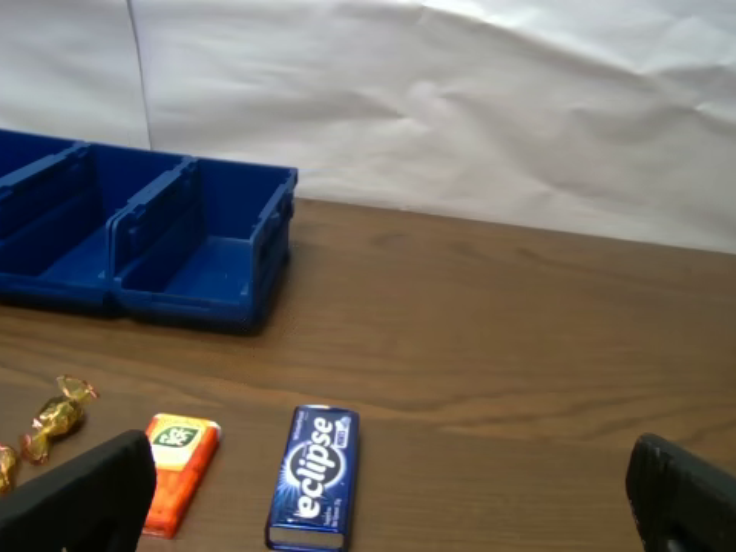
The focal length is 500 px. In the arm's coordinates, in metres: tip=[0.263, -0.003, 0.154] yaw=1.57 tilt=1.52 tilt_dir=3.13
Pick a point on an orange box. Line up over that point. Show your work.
Orange box: at (181, 469)
Where the gripper would land: below the image
Error right in the image ~ -0.040 m
Error up in the image ~ -0.007 m (measured parallel to the ground, though from here the point appears above the landing spot)
Image right, in the arm's axes = (cos(yaw), sin(yaw)) = (cos(1.57), sin(1.57)) = (0.001, 1.000)
Image up, in the arm's axes = (-sin(yaw), cos(yaw)) = (-1.000, 0.001)
Move = error right * image right + error up * image up = -0.040 * (0.001, 1.000) + (-0.007) * (-1.000, 0.001) = (0.007, -0.040) m
New position = tip + move = (0.263, -0.003) + (0.007, -0.040) = (0.270, -0.043) m
Length of the move = sqrt(0.007**2 + (-0.040)**2) = 0.041 m
Lined up before the move (within 0.02 m)? 0.041 >= 0.02, so no
